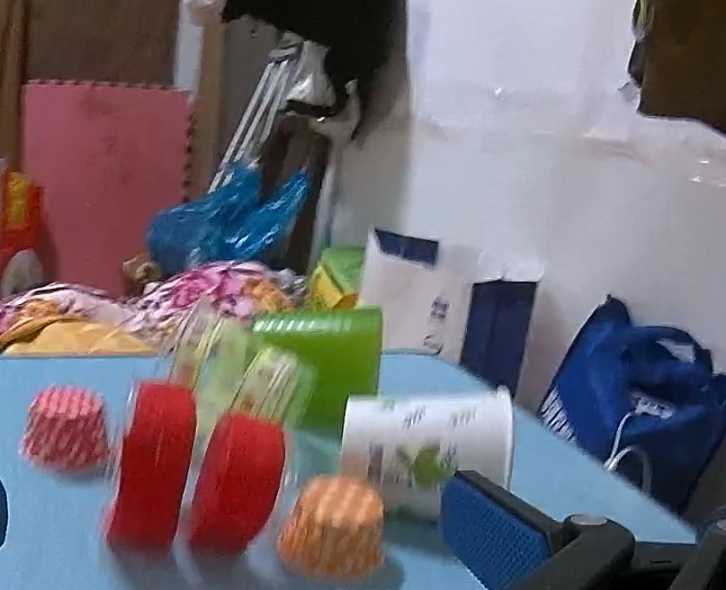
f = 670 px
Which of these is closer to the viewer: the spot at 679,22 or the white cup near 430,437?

Looking at the spot at 679,22 and the white cup near 430,437, what sits nearer the lens is the white cup near 430,437.

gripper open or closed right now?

looks open

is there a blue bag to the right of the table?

Yes, a blue bag is sitting to the right of the table.

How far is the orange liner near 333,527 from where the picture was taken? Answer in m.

The range from the camera to the orange liner near 333,527 is 0.261m.

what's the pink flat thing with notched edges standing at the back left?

an interlocking foam mat tile

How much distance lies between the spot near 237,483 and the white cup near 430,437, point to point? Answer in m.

The straight-line distance between the spot near 237,483 and the white cup near 430,437 is 0.094m.

